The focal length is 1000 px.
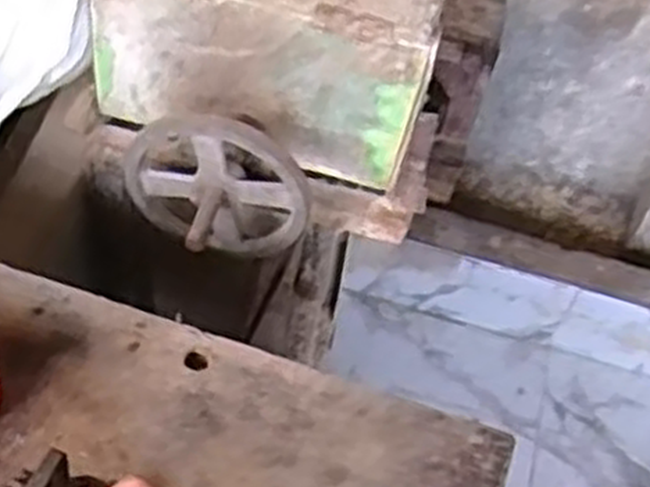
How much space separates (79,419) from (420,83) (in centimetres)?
49.0

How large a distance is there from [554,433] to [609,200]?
629 millimetres

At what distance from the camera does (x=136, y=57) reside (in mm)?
1084

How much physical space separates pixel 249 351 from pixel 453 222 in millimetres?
1045

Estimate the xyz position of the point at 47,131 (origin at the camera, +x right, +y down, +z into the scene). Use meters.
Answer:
(-0.335, -0.136, 1.194)

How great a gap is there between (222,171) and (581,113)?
1.147 meters

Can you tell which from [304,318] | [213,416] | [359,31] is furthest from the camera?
[304,318]

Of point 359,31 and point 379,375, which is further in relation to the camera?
point 379,375

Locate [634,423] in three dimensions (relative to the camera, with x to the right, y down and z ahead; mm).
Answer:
(540, 318, 1771)

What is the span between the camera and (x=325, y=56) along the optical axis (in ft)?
3.359

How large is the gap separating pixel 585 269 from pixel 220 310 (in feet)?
2.415

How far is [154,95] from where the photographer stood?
111.7cm

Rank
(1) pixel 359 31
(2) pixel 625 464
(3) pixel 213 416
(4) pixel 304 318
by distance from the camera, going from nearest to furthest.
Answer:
(3) pixel 213 416 < (1) pixel 359 31 < (4) pixel 304 318 < (2) pixel 625 464

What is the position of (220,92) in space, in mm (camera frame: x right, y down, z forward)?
(-114, -163, 1086)

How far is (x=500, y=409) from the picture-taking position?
175.2 cm

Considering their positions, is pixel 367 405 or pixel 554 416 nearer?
pixel 367 405

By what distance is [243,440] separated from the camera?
0.741 metres

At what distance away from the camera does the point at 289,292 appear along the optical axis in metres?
1.245

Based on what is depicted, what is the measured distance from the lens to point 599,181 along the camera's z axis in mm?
2138

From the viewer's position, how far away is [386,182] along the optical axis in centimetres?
112.8

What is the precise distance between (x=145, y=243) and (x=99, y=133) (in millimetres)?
158

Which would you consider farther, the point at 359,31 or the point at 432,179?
the point at 432,179

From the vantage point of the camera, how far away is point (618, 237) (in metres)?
2.063
